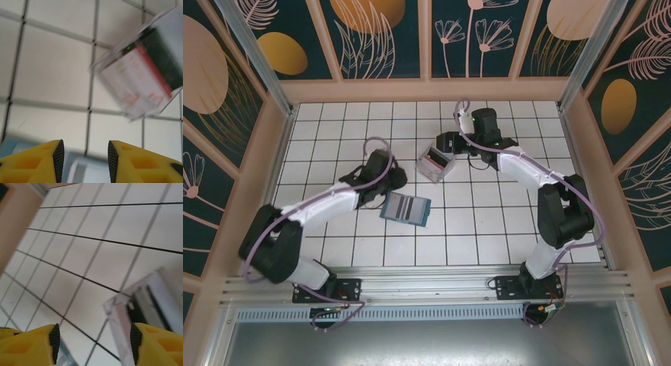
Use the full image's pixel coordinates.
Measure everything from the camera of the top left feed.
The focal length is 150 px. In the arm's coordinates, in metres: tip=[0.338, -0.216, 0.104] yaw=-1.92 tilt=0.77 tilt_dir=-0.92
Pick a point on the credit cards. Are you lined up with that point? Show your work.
Credit cards: pixel (142, 72)
Spot straight below the gripper: (48, 133)
Offset right in the picture: about 0.107 m
Offset up in the picture: about 0.075 m
Picture right, in the arm's axes = (cos(yaw), sin(yaw)) = (cos(-1.92), sin(-1.92)) = (-0.342, -0.940)
Picture up, in the arm's axes = (-sin(yaw), cos(yaw)) = (0.940, -0.342)
Move = offset right * picture right + offset up * picture up = 0.107 * (-0.342, -0.940) + 0.075 * (0.940, -0.342) = (0.034, -0.126) m
Target = tip + move = (0.338, -0.216) + (0.034, -0.126) = (0.372, -0.342) m
Distance to move = sqrt(0.034^2 + (-0.126)^2) = 0.131 m
Lined up (within 0.02 m)? 0.131 >= 0.02, so no
